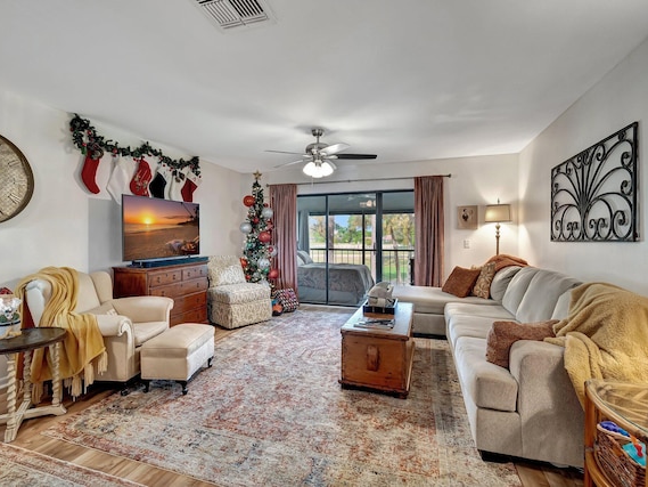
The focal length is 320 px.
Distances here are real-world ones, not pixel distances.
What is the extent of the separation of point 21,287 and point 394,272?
4948 millimetres

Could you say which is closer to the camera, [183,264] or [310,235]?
[183,264]

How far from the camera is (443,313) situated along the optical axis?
4045 mm

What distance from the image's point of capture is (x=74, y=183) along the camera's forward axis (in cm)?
327

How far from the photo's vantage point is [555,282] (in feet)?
9.08

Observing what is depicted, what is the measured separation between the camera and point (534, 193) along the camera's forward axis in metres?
4.24

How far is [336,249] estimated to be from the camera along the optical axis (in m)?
5.95

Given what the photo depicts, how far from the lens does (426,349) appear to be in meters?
3.73

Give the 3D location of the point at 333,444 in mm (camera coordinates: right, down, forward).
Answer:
(54, 1268, 2009)

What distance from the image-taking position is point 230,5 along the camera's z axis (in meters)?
1.69

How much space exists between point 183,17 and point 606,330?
9.53 ft

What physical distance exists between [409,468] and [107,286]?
3.17 metres

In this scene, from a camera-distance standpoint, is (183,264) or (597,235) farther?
(183,264)

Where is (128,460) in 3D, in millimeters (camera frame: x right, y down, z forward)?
(-1151, 1269, 1816)

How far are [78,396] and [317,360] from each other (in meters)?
2.09

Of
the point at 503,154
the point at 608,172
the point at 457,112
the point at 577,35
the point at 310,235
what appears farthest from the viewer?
the point at 310,235

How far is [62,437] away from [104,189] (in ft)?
8.62

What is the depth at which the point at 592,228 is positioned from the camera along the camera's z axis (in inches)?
109

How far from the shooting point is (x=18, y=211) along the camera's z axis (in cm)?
274

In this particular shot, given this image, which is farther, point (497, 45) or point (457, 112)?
point (457, 112)

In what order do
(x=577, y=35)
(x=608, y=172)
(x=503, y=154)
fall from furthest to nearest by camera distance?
(x=503, y=154), (x=608, y=172), (x=577, y=35)

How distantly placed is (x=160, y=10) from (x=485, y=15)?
1.83 meters

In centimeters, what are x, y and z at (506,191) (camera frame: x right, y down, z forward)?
(281, -81, 502)
